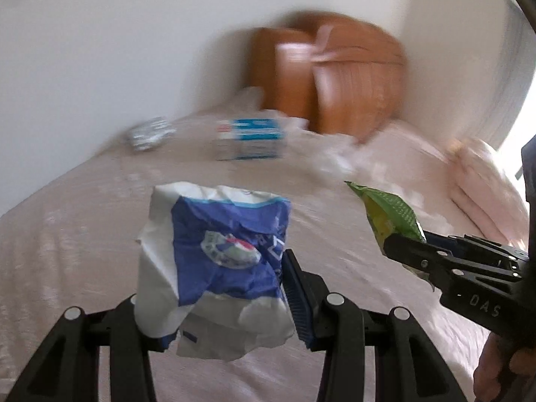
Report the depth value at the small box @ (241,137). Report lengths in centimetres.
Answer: 35.2 cm
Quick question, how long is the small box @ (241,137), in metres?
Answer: 0.112 m
